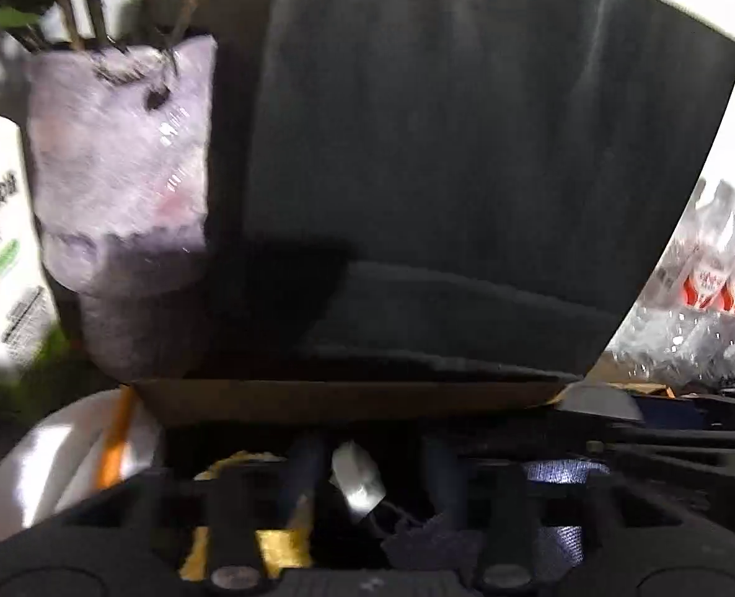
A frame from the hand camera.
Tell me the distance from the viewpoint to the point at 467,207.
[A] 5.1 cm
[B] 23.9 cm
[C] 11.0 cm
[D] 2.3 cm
B

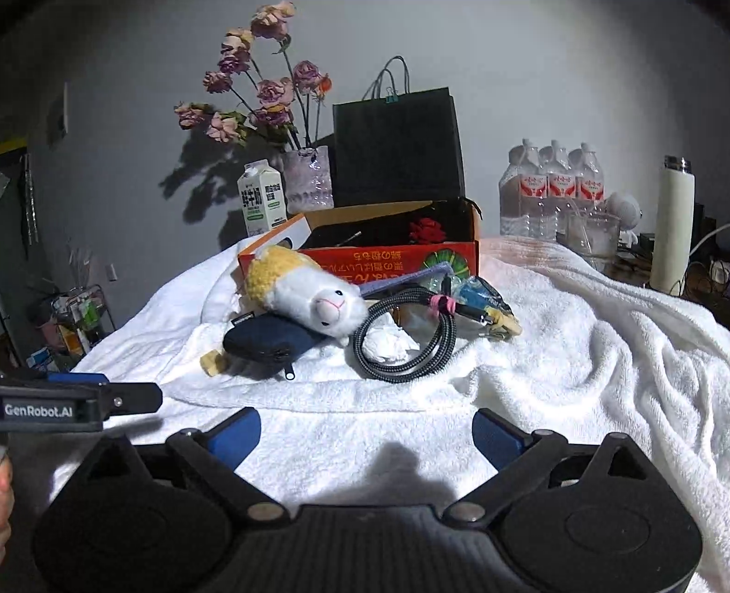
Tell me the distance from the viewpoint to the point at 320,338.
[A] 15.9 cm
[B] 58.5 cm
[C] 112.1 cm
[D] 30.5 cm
D

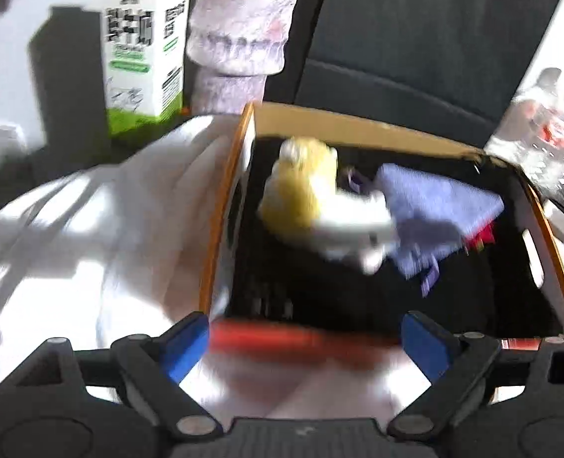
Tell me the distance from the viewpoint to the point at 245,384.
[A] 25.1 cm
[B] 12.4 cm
A

